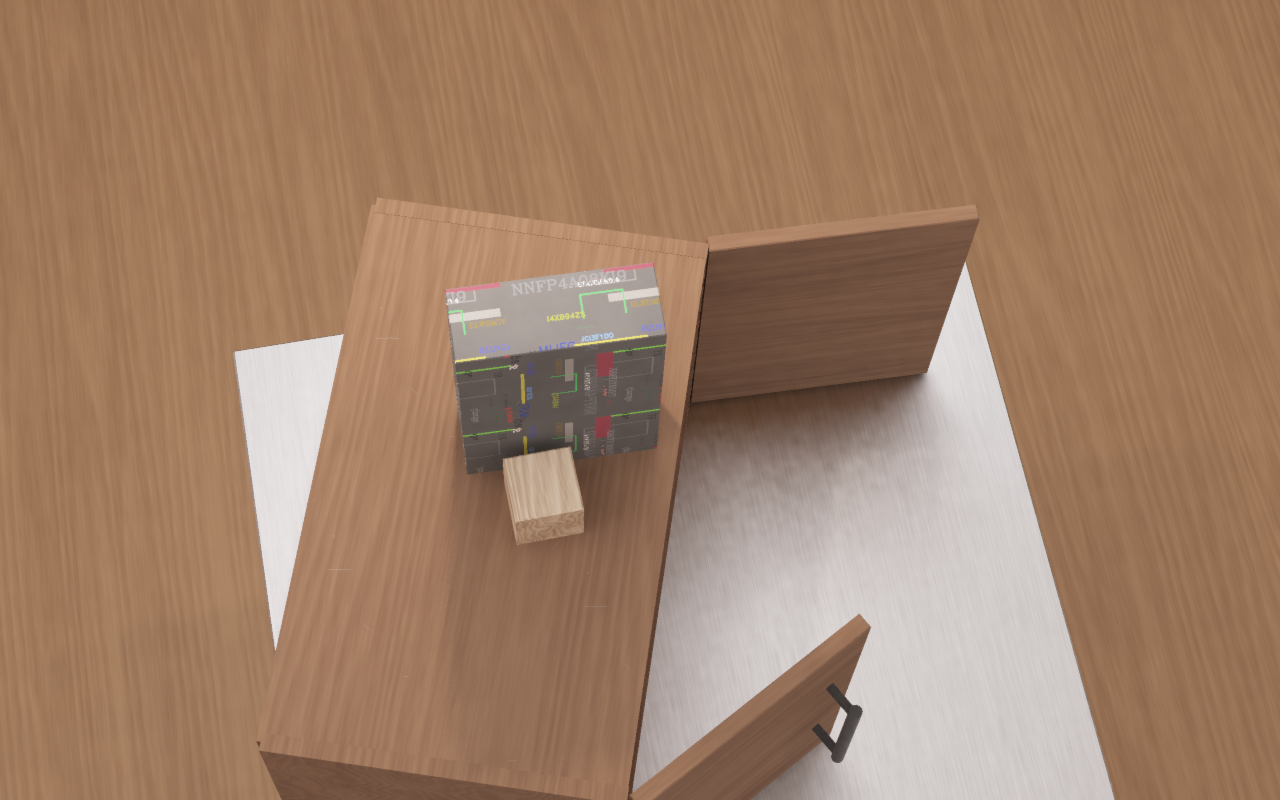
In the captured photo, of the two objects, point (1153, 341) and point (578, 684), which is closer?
point (578, 684)

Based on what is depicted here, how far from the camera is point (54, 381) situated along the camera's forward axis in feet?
9.889

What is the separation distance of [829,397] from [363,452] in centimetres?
54.3

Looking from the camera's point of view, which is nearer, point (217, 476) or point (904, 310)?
point (904, 310)

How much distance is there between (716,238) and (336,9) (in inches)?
58.89

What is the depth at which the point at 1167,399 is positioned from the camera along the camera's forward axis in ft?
10.003

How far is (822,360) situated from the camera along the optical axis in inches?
84.01

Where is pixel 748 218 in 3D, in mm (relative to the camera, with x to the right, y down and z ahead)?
(146, -245, 3139)

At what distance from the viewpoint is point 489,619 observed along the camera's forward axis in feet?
5.790

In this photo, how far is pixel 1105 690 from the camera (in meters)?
2.887

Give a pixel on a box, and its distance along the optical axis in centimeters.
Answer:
[558,364], 165.0 centimeters

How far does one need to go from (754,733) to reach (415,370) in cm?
39.1

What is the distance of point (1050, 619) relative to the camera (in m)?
2.106

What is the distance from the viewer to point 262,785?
2809 millimetres

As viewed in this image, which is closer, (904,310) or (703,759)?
(703,759)

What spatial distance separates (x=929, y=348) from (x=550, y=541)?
512 mm

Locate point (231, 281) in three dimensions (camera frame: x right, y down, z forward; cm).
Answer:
(-54.1, -15.7, 307.9)

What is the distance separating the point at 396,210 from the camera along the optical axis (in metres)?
1.903
